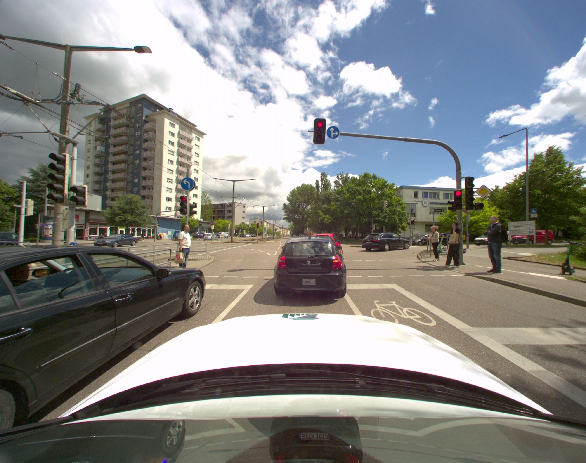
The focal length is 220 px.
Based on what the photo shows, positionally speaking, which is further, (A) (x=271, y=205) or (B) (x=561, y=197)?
(A) (x=271, y=205)

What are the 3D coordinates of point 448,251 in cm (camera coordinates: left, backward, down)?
(-609, -883, 86)

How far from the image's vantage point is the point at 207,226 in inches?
2916

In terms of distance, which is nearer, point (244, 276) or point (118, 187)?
point (244, 276)

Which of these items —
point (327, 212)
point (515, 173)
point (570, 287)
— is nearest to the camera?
point (570, 287)

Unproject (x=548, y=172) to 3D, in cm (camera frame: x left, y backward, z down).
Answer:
(-2076, -1811, -469)

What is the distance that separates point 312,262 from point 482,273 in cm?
637

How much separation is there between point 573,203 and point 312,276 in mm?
27995

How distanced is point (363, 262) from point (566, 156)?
22.5 meters

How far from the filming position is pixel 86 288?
7.27 ft

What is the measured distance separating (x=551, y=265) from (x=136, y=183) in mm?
80544

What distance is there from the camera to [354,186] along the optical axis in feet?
124

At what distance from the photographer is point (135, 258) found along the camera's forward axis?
2.94 metres

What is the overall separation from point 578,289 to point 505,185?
67.2ft

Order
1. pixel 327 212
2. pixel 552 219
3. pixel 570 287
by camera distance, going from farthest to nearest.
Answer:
1. pixel 327 212
2. pixel 552 219
3. pixel 570 287

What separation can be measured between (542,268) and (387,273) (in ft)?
28.5

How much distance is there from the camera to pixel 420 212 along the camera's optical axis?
138 feet

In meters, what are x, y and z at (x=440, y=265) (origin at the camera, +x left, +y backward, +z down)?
(-5.97, -9.15, 1.45)

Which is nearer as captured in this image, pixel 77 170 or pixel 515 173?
pixel 77 170

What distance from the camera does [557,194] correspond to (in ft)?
60.9

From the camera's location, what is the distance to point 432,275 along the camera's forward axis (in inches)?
289

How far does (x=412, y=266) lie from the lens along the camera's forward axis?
920 cm

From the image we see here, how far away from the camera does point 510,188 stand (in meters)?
19.9
